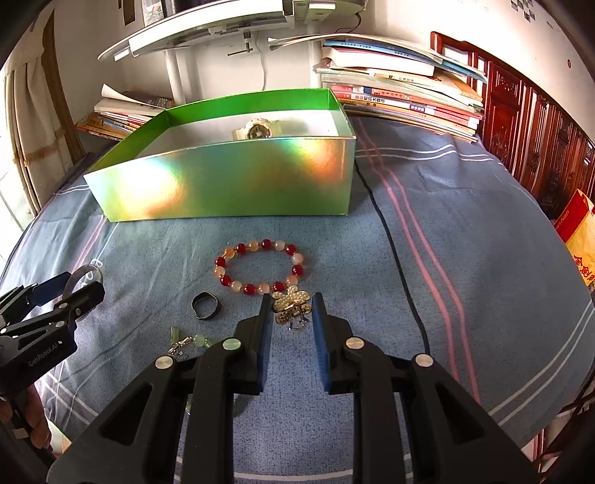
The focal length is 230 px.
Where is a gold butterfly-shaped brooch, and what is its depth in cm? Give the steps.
Location: (292, 305)
Edge pixels: (290, 286), (294, 330)
Span in the image = sqrt((294 - 290)**2 + (330 - 286)**2) = 44 px
Physical span ~ 2.6 cm
Distance = focal length * physical span / span in the image = 230 * 2.6 / 44 = 13.6 cm
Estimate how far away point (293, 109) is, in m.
0.30
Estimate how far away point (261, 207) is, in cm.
19.3
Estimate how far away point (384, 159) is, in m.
0.26
